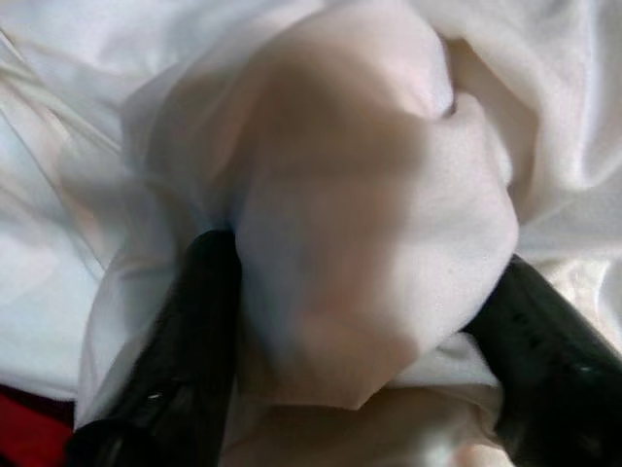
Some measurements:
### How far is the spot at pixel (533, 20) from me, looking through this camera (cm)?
about 6.8cm

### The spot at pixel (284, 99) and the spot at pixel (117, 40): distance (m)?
about 0.045m

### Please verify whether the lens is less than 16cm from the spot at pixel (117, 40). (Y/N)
Y

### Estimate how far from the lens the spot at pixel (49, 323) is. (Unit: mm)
about 118mm

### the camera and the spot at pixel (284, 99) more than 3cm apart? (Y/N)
Y

